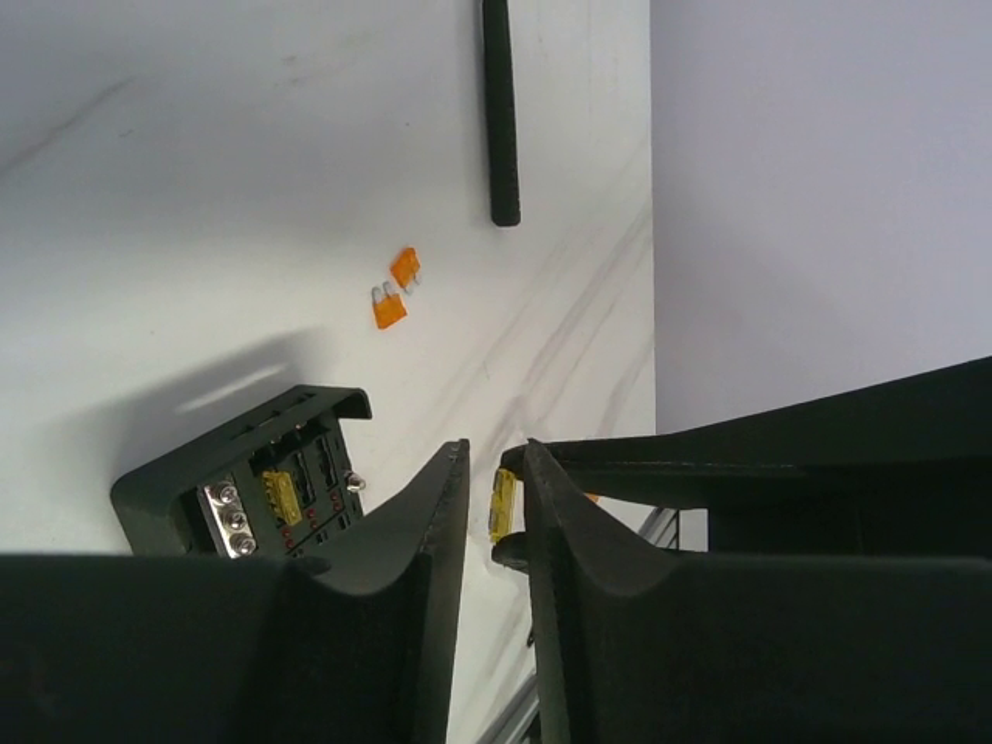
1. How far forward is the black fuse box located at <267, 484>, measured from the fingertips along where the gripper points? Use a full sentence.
Along the tool axis, the black fuse box located at <267, 484> sits beyond the tool tip by 2.4 cm.
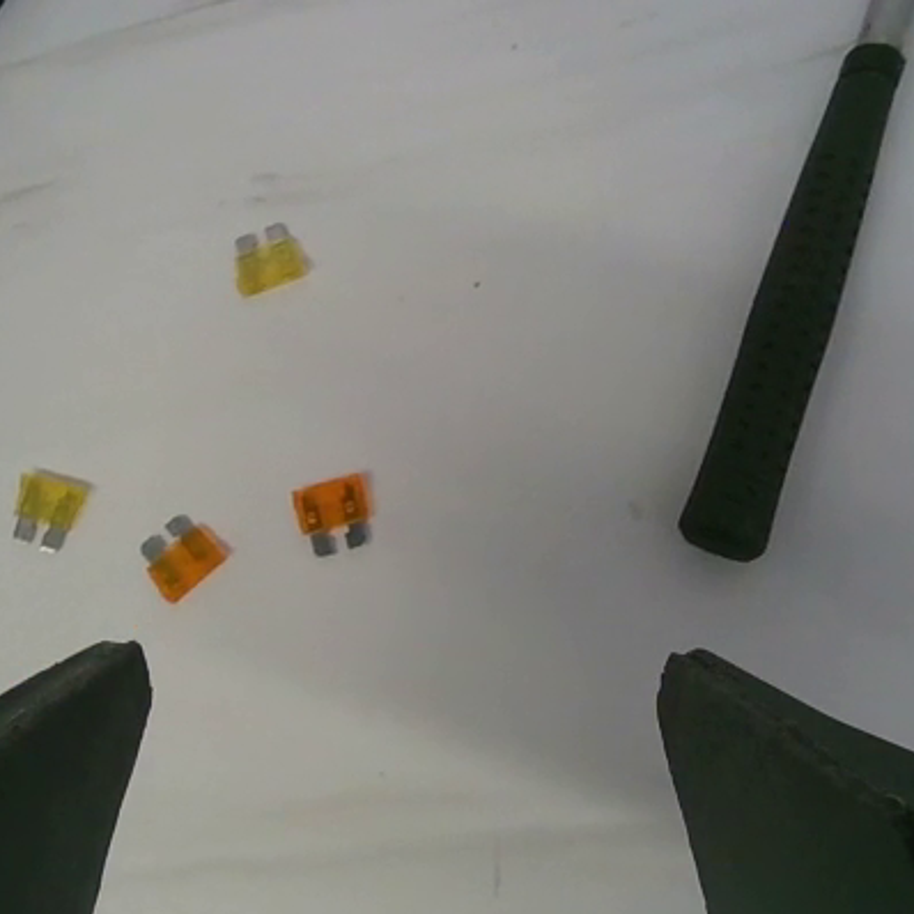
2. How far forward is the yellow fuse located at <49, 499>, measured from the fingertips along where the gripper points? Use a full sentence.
Along the tool axis, the yellow fuse located at <49, 499> sits beyond the tool tip by 9.0 cm.
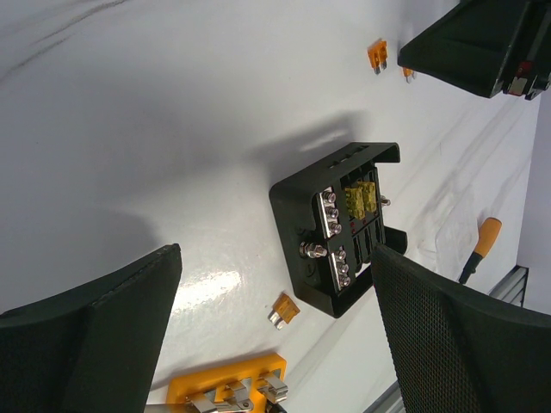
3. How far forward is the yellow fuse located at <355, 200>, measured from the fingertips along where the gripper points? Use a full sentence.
Along the tool axis, the yellow fuse located at <355, 200> sits beyond the tool tip by 4.9 cm.
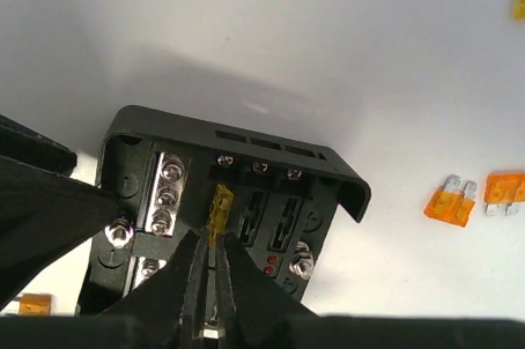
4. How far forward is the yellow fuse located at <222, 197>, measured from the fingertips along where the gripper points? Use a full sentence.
Along the tool axis, the yellow fuse located at <222, 197> sits beyond the tool tip by 1.3 cm.
